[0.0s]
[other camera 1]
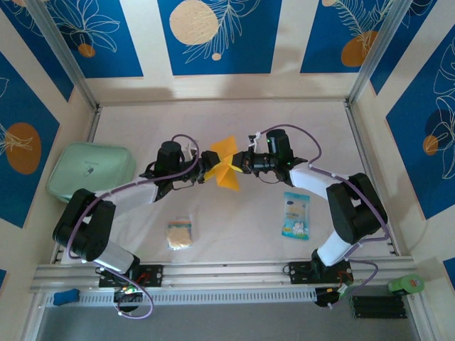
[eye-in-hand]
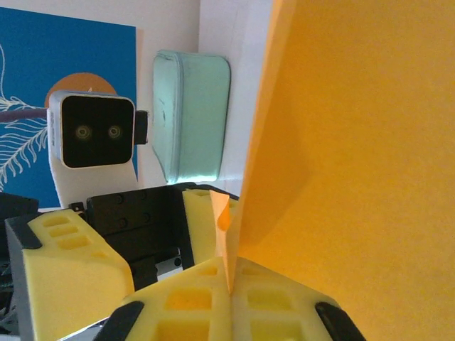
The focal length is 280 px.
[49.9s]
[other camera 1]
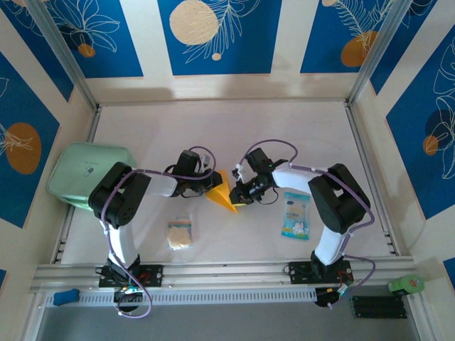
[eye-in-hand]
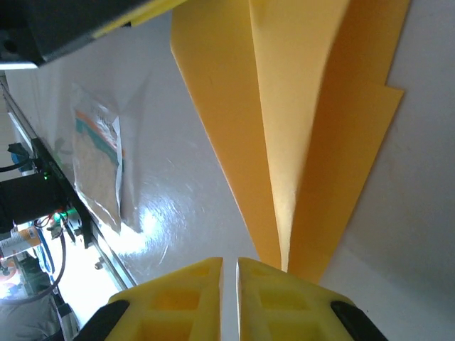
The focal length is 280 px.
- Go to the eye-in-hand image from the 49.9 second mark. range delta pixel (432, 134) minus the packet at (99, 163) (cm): -17.2
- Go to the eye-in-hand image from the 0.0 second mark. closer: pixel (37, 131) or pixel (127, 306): pixel (127, 306)
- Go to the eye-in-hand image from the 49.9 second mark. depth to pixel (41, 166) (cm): 41.7
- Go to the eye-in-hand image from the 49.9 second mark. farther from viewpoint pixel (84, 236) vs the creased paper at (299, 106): pixel (84, 236)
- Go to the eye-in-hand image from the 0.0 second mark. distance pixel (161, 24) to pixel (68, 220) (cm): 62.5
